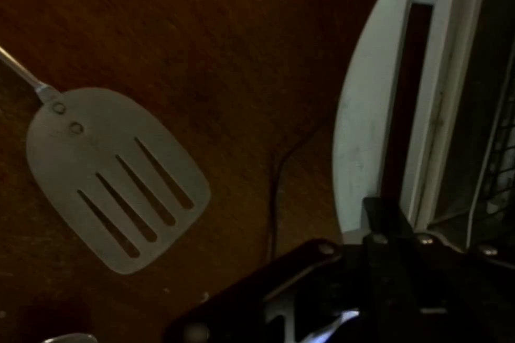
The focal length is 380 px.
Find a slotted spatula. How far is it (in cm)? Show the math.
Pixel: (89, 154)
Endpoints: (30, 168), (114, 91)
Size in pixels = √((114 - 30)² + (168 - 91)²) = 114 px
Real size ≈ 5.4 cm
Depth = focal length × real size / size in pixels = 380 × 5.4 / 114 = 18.0 cm
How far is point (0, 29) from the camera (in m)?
0.161
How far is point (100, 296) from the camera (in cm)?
23.0
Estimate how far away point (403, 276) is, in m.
0.100
